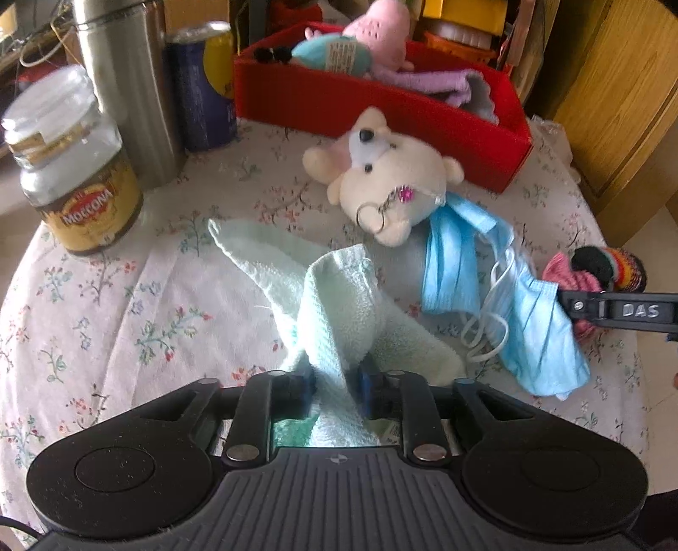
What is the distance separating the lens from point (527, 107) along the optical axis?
2.463 feet

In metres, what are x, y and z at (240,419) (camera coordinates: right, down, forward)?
(-0.024, 0.033, 0.070)

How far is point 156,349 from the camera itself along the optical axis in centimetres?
16.7

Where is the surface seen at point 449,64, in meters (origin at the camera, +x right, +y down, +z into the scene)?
(0.141, -0.281, 0.311)

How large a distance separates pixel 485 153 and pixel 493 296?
5.22 inches

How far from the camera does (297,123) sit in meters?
0.274

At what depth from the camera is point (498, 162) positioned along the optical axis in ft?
0.782

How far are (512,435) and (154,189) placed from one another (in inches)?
11.03

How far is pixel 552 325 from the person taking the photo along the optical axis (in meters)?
0.163

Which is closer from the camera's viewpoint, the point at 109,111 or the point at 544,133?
the point at 109,111

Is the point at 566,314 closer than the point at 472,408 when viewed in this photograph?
No

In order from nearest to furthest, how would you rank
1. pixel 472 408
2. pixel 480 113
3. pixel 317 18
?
pixel 472 408, pixel 480 113, pixel 317 18

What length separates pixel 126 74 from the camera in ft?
0.450

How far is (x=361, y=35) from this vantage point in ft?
0.798

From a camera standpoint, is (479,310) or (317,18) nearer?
(479,310)

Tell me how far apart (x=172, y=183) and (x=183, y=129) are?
0.162ft

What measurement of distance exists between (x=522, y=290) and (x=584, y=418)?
123mm

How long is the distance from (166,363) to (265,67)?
0.249 m

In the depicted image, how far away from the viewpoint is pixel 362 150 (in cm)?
19.3

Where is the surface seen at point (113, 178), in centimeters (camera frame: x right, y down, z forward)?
(-14.0, -6.7, 15.3)

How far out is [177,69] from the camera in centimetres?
17.1

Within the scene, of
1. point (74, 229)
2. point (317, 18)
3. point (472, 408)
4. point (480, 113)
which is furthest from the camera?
point (317, 18)

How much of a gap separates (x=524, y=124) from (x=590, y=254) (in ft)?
0.429
